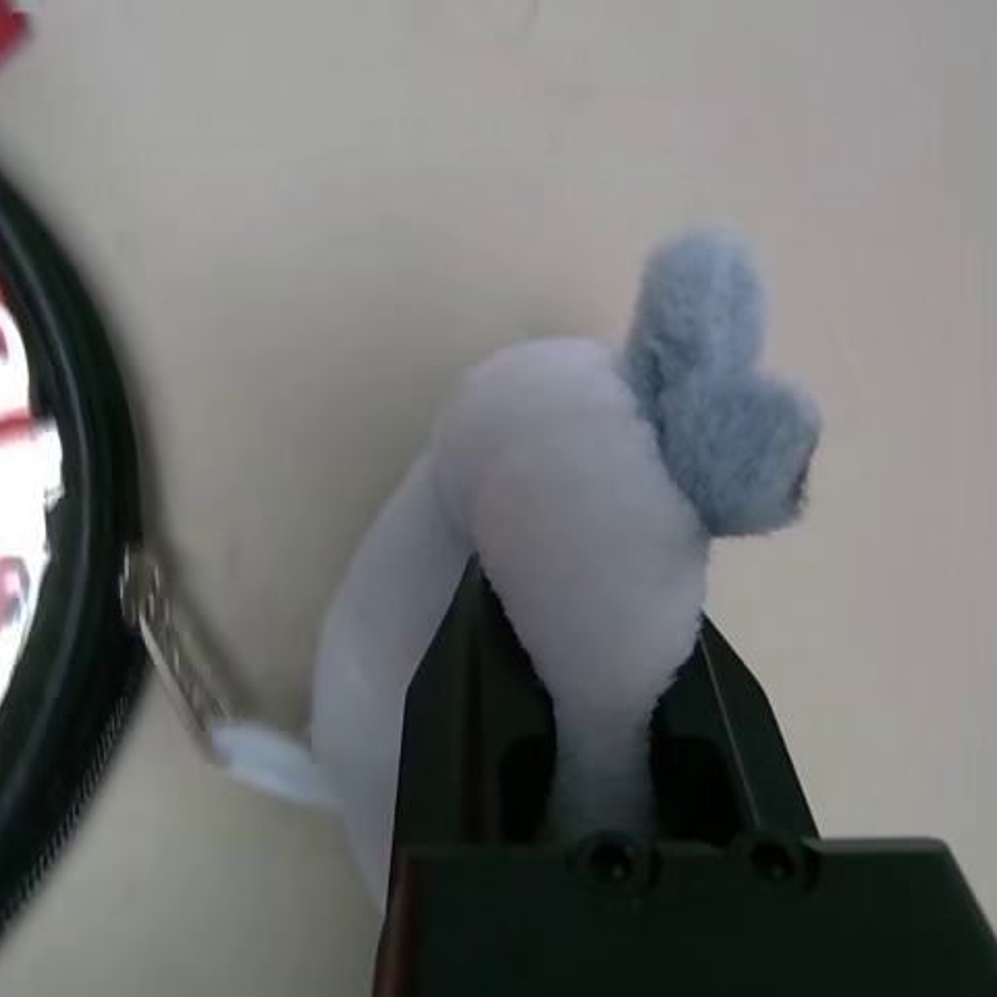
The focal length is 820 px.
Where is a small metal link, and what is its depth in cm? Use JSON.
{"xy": [200, 696], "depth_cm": 16.1}
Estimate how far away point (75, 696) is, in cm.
15.2
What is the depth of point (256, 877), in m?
0.167
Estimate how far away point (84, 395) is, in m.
0.149
